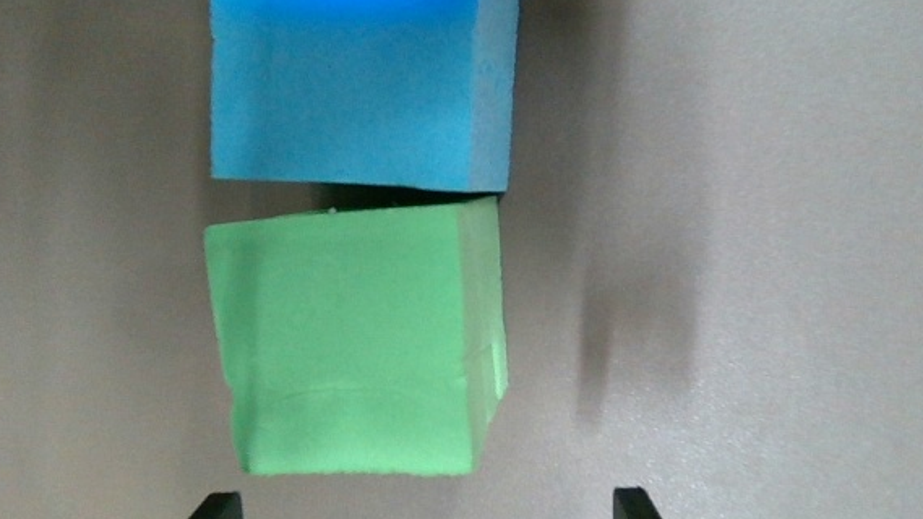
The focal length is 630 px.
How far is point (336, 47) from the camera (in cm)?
13.3
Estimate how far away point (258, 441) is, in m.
0.14
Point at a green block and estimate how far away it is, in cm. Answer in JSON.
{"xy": [360, 318], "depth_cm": 13.7}
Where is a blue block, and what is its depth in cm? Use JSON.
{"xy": [364, 21], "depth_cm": 13.1}
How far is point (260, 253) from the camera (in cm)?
13.9
